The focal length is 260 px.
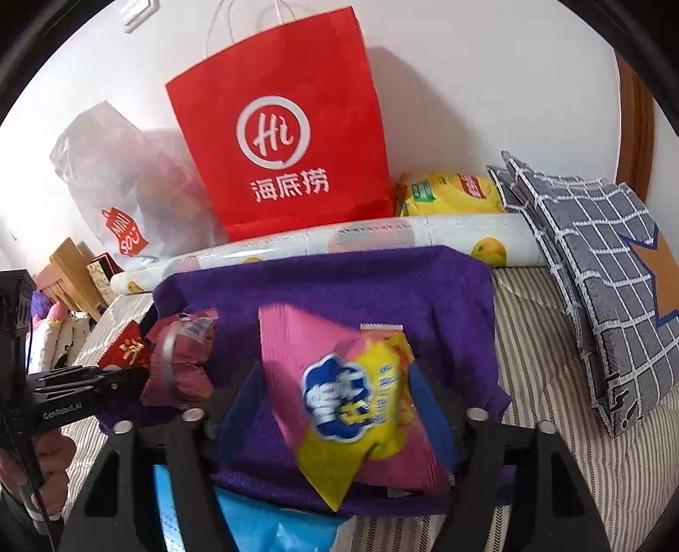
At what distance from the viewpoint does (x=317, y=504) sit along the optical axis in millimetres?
98

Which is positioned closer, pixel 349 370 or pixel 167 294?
pixel 349 370

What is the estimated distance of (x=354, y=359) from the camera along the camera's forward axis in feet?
0.371

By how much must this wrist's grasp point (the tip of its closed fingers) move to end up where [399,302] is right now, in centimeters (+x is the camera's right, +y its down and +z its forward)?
(5.6, -3.0, 9.6)

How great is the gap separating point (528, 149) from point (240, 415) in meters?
0.456

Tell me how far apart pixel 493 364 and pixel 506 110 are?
351 mm

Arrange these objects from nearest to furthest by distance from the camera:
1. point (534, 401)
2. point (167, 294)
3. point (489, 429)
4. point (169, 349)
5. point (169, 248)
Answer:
point (489, 429) → point (534, 401) → point (169, 349) → point (167, 294) → point (169, 248)

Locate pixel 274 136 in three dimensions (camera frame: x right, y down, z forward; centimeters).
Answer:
(-6.3, -16.7, 23.4)

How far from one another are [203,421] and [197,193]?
0.367 m

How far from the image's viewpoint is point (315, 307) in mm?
246

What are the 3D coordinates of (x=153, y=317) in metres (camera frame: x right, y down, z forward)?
(-0.219, 0.027, 0.261)

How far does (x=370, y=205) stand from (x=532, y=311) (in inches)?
7.91

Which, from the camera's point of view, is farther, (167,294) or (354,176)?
(167,294)

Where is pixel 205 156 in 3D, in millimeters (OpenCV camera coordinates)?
(-157, -168, 257)

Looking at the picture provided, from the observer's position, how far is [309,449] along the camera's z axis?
10.4 centimetres

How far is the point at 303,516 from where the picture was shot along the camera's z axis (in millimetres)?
86

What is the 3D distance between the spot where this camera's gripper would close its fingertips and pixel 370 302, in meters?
0.113

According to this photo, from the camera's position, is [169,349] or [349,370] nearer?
[349,370]

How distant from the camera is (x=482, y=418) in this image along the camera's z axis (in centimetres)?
6.8

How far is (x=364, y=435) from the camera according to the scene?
104mm

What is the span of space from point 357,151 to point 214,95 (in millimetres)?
173

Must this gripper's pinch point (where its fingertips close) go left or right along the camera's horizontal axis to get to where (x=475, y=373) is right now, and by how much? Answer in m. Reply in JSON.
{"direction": "right", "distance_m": 0.081}

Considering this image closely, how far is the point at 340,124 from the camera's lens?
0.215m

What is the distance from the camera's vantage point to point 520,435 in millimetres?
62

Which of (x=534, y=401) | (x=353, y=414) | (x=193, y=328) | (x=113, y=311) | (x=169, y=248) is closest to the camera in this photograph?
(x=353, y=414)

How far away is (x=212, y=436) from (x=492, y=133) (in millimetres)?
432

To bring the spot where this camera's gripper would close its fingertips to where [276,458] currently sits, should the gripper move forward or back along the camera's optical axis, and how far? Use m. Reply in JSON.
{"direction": "forward", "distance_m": 0.020}
